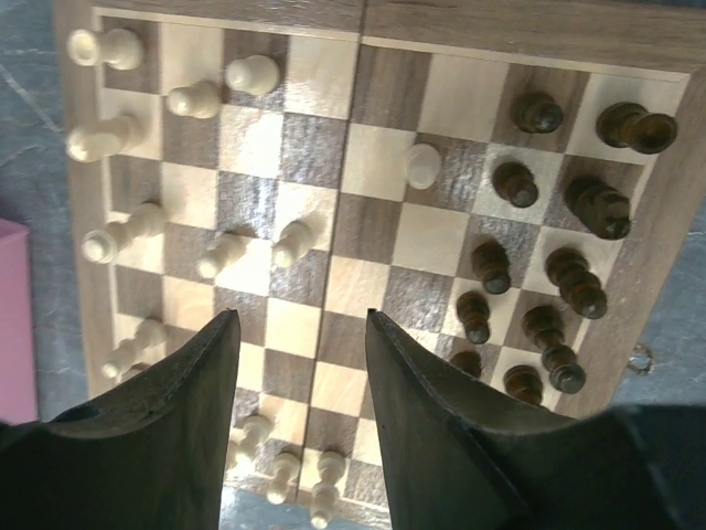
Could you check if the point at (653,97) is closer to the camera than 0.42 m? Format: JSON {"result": true}
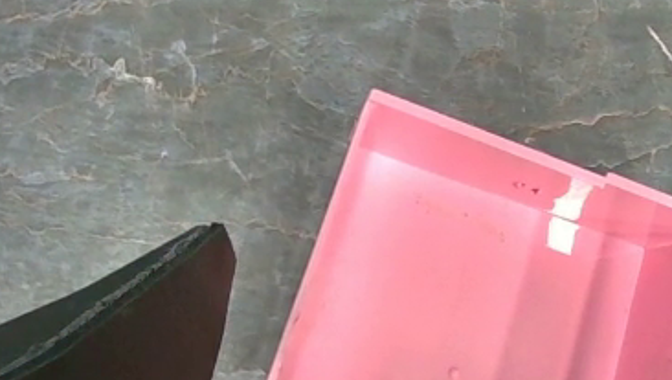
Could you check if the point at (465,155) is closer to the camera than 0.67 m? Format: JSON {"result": true}
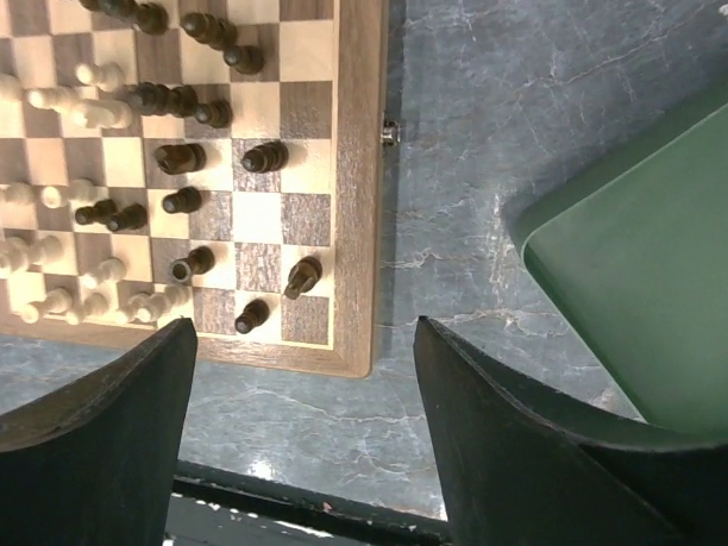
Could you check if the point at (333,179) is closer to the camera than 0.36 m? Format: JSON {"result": true}
